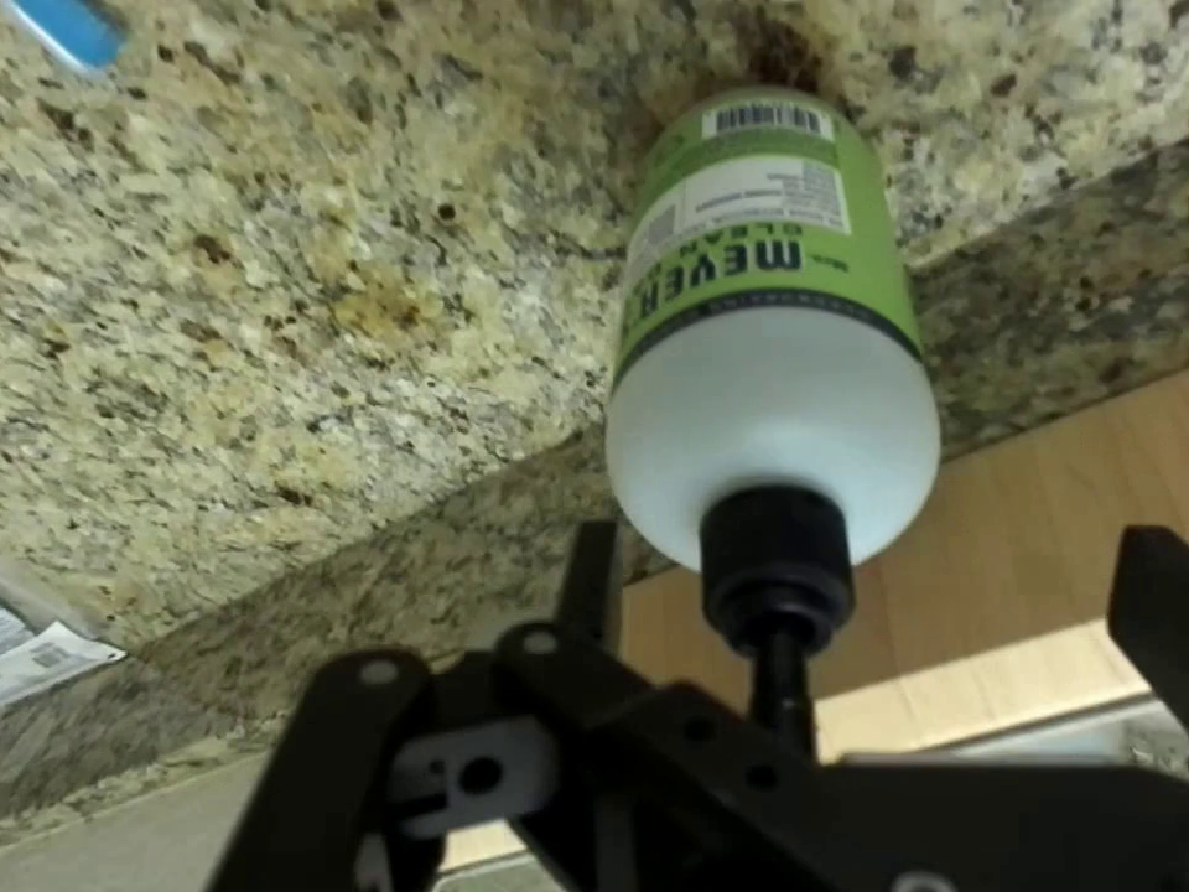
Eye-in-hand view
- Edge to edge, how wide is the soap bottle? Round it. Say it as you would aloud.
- Two inches
